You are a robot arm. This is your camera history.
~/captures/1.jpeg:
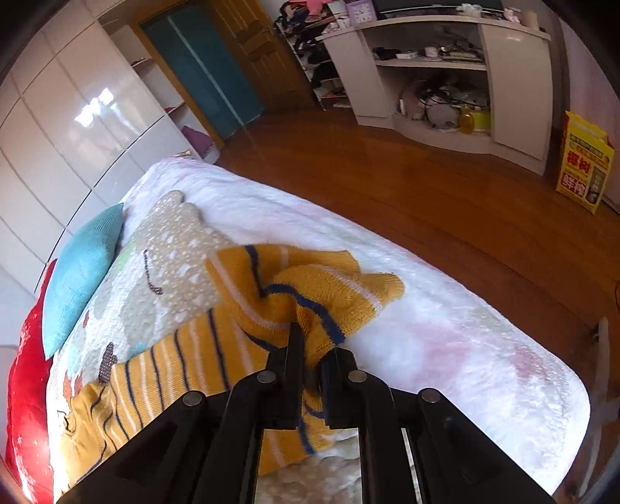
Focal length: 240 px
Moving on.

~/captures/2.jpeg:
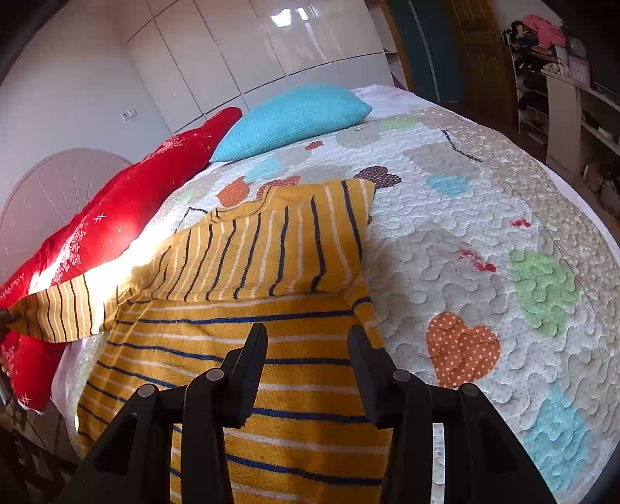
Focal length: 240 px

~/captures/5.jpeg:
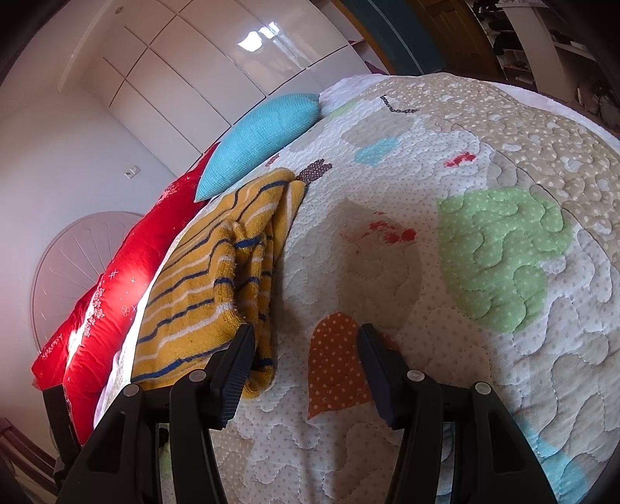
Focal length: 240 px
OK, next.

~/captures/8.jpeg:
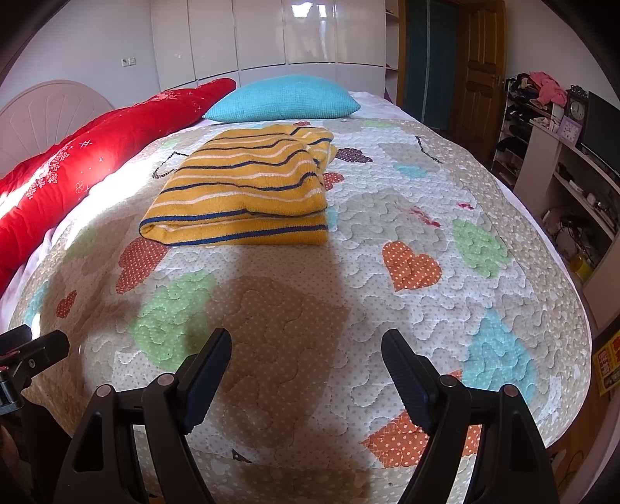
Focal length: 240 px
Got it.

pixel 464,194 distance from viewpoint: 11.0 inches
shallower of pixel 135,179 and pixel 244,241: pixel 244,241
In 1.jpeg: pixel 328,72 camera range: 54.8 inches
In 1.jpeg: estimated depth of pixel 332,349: 3.7 inches
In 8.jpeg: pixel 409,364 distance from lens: 3.2 inches
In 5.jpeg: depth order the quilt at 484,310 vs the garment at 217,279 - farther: the garment
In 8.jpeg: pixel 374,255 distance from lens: 8.3 inches
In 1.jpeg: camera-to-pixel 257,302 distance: 5.5 inches
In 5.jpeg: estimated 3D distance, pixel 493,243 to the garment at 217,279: 6.7 inches
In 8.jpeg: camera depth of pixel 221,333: 4.1 inches
